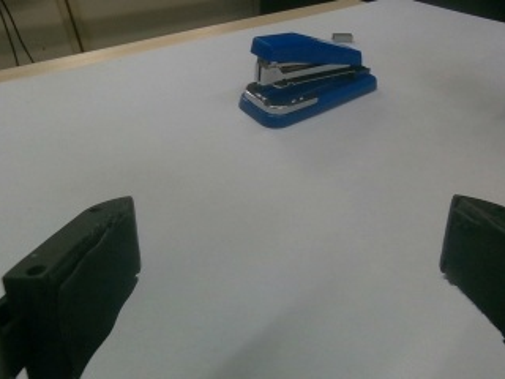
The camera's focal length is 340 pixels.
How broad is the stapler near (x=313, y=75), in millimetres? 63mm.
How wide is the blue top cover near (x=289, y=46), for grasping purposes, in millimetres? 20mm.
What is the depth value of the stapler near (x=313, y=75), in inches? 11.7in.
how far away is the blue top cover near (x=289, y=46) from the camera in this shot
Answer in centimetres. 26.2cm.
